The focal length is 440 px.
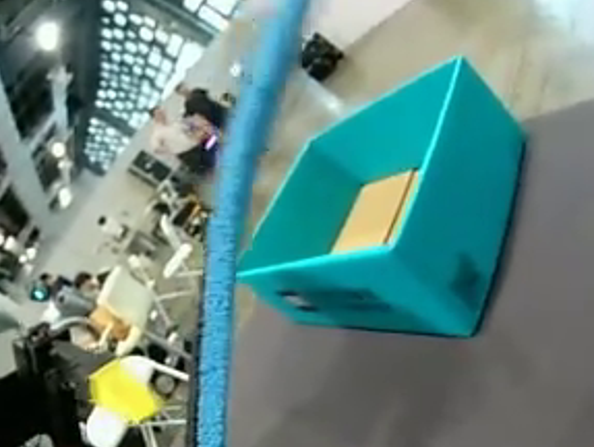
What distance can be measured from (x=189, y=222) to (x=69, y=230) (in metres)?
3.379

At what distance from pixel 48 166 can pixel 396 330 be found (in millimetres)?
7798

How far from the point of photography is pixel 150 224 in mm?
6580

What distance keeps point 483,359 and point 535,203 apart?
7.59 inches

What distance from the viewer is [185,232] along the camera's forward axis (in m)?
4.592

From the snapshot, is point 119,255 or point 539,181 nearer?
point 539,181

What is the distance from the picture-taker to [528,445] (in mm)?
281

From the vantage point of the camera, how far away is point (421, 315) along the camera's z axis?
43.1 cm

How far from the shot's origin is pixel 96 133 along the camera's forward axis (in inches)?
285.35

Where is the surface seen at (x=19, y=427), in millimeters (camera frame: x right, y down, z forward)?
(-200, 141, 243)

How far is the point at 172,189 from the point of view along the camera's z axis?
6.667 m

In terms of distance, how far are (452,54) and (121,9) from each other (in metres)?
5.901

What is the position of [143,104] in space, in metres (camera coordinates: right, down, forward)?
(-2.707, -2.325, 7.601)

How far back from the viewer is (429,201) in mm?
392

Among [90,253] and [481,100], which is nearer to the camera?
[481,100]

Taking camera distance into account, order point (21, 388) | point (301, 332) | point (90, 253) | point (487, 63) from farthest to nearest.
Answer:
point (90, 253), point (487, 63), point (301, 332), point (21, 388)

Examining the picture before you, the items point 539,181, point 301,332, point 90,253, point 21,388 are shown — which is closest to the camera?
point 21,388

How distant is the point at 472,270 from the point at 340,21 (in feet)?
19.183

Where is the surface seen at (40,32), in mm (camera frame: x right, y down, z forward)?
(-3940, -3481, 5885)

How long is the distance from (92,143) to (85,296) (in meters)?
5.158

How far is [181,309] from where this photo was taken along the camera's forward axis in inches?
166.34

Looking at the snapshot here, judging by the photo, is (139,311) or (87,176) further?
(87,176)

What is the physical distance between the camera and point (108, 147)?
7.321 metres
